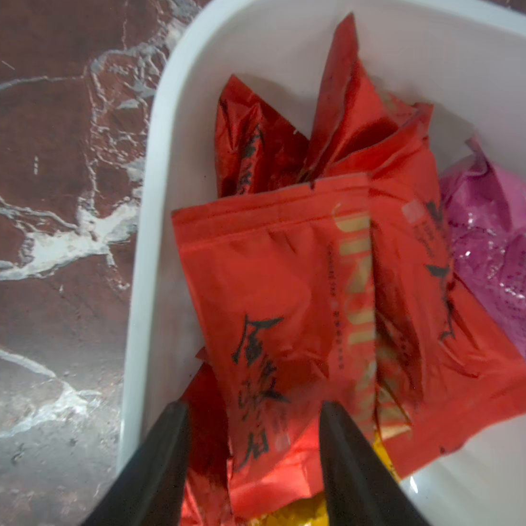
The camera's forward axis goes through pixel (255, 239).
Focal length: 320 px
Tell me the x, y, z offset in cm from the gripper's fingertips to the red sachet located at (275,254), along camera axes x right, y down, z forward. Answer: [0.5, -4.6, -0.7]
